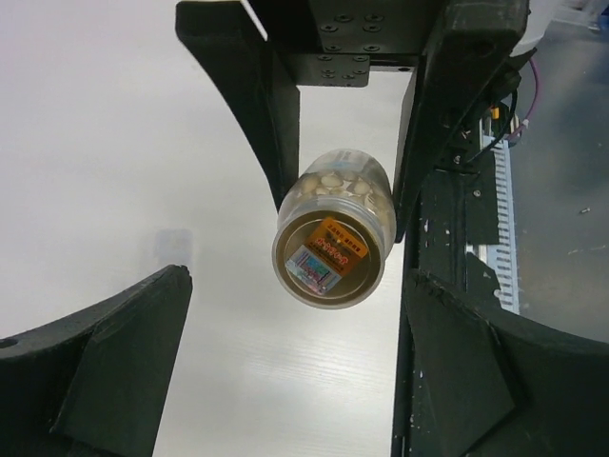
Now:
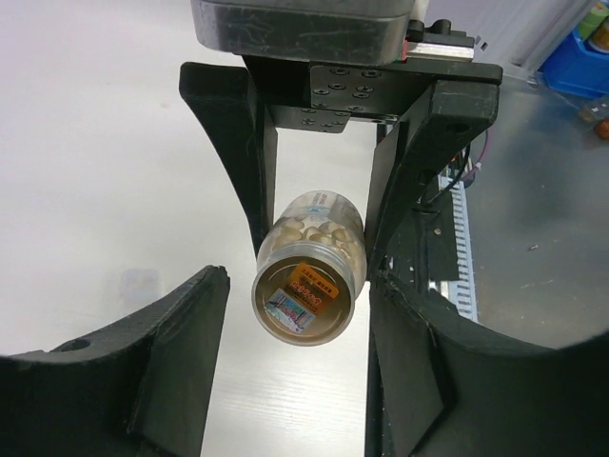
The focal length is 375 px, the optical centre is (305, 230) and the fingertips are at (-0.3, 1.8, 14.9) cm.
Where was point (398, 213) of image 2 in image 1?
[422, 162]
